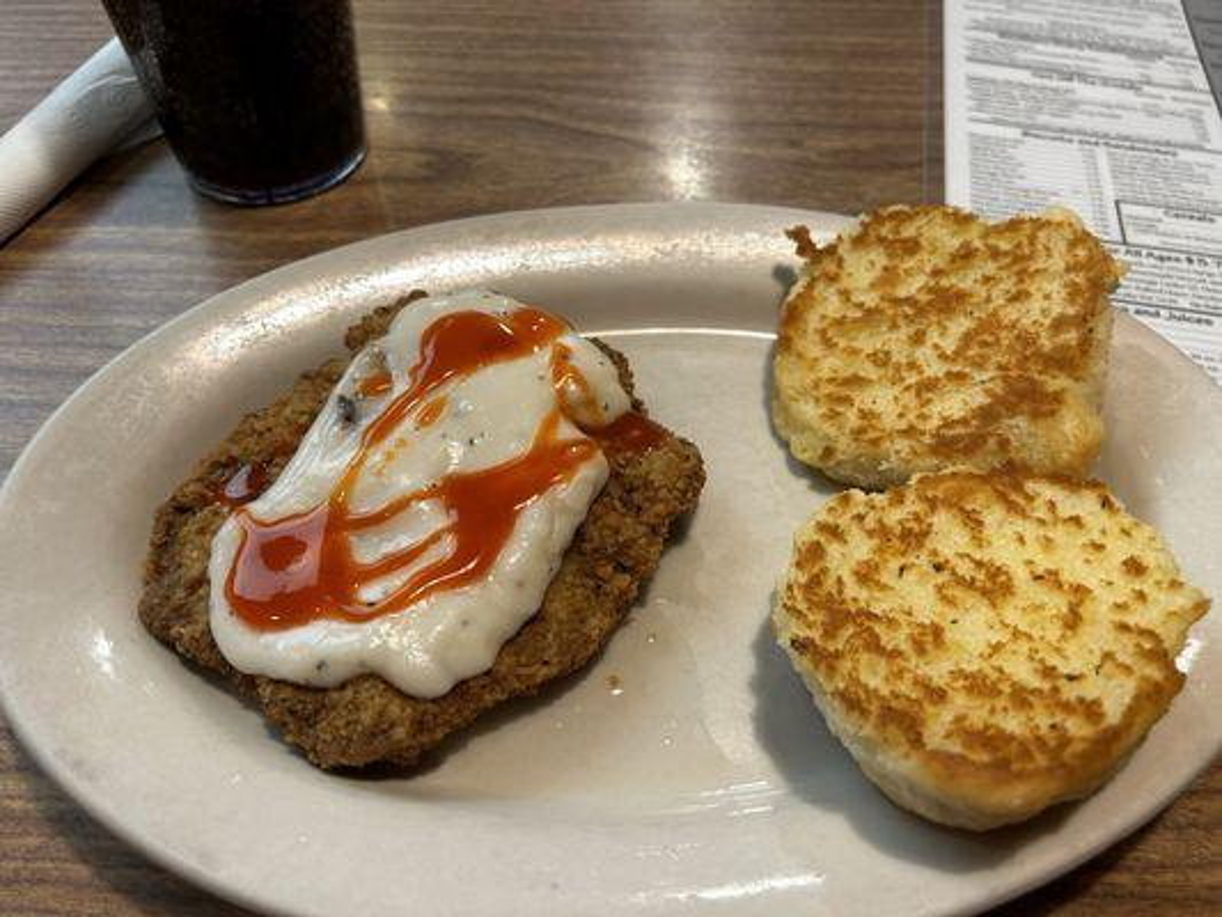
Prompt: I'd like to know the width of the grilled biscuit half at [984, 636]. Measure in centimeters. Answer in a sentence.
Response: The estimated width of the grilled biscuit half at [984, 636] is 8 cm.

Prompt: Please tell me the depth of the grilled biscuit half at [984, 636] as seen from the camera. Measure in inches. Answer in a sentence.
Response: The z-distance from the camera to the grilled biscuit half at [984, 636] is 14 in.

